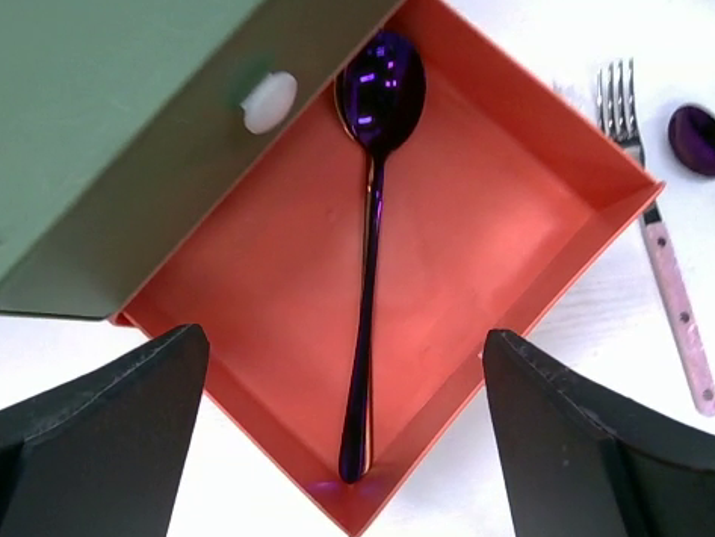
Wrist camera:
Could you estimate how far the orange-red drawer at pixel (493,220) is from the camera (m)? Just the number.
0.292
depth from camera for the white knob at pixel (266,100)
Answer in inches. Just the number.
7.1
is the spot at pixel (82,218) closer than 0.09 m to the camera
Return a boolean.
False
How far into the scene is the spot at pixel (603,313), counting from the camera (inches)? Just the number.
13.8
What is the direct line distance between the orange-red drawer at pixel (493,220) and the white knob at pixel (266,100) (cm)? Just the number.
15.0
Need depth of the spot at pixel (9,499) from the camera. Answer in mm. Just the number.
70
